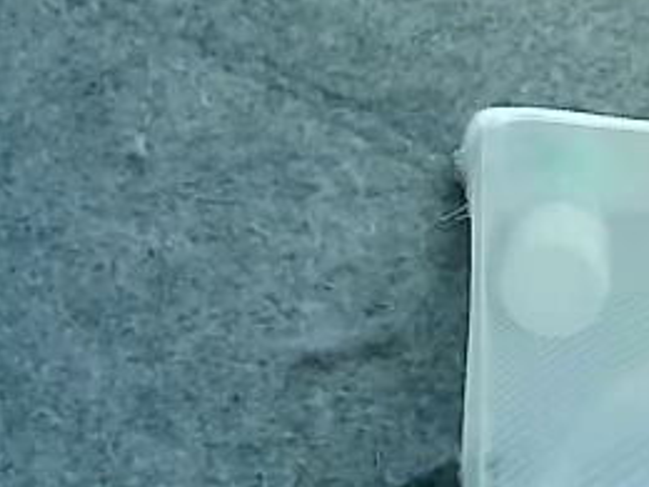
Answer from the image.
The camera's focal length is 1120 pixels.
distance from camera to pixel (158, 428)? In cm, please. 29.0
Based on this photo, what's the distance between pixel (425, 375) and pixel (158, 428)? In cm, please. 6.8
How far do you reckon pixel (151, 228) is from pixel (6, 425)? In cm, please. 6.1
